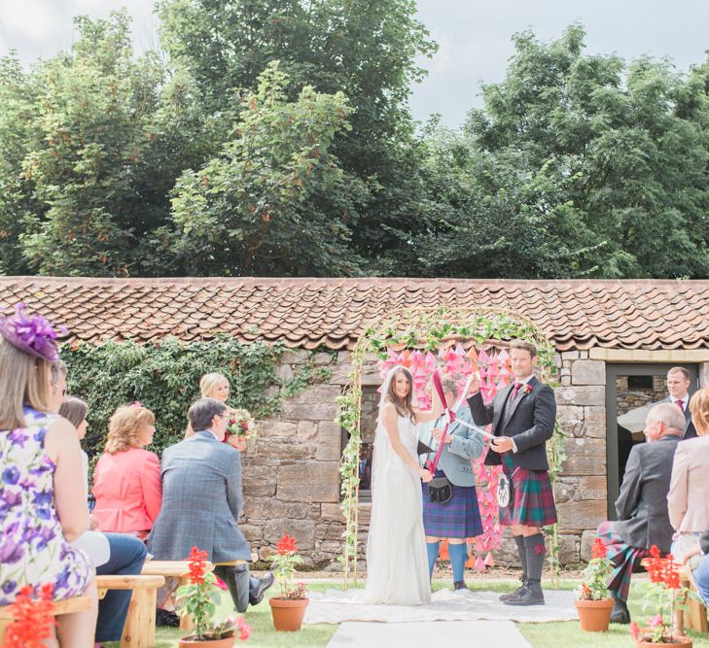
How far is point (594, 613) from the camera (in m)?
5.957
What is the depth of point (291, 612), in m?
6.012
